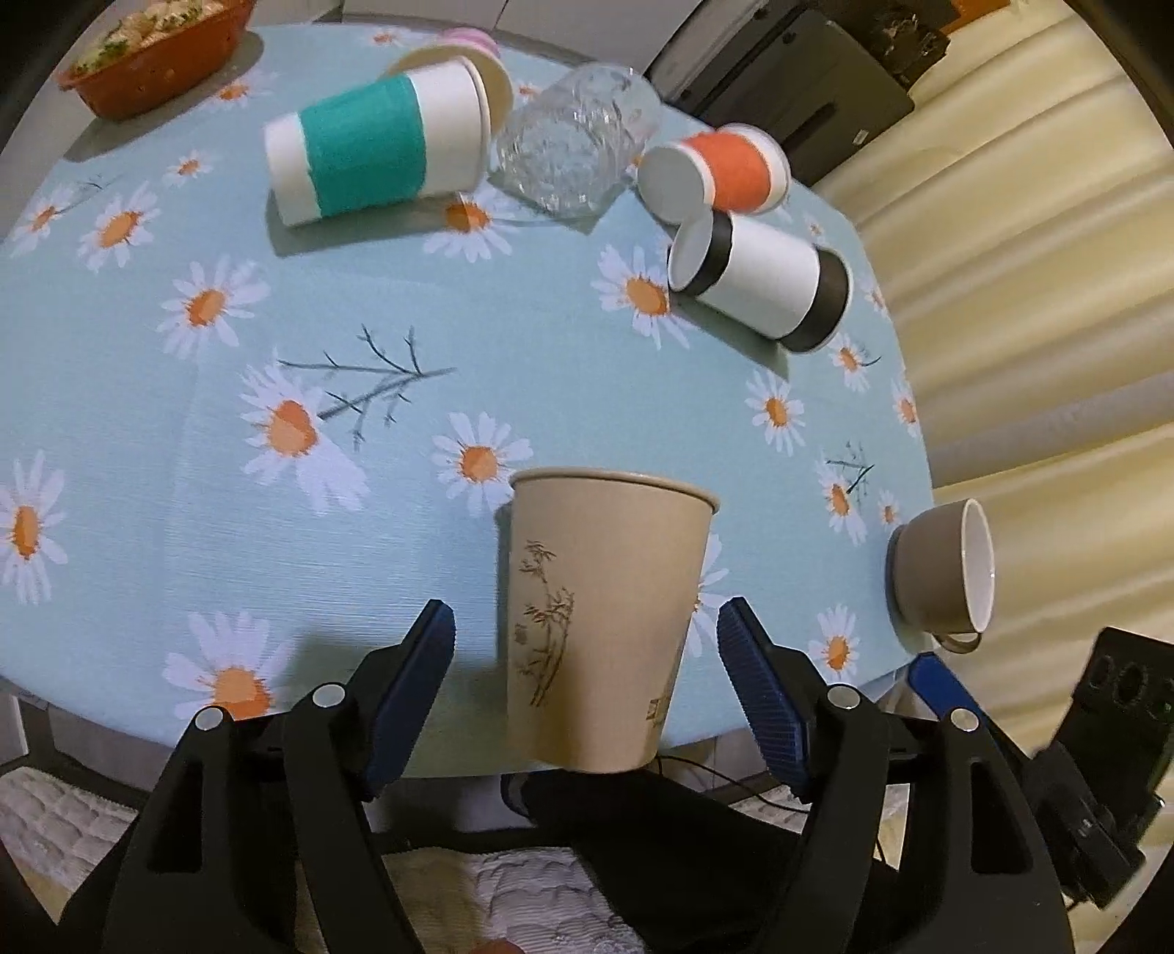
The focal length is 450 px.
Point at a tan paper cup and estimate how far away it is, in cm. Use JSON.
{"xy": [602, 623], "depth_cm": 11.7}
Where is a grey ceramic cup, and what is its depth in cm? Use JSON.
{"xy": [946, 565], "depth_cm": 22.9}
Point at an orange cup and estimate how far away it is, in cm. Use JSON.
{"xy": [722, 180], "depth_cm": 21.6}
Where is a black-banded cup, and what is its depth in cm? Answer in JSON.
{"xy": [763, 282], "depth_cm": 20.8}
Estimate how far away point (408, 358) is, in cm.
16.6
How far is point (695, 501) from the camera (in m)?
0.128
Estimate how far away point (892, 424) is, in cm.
33.4
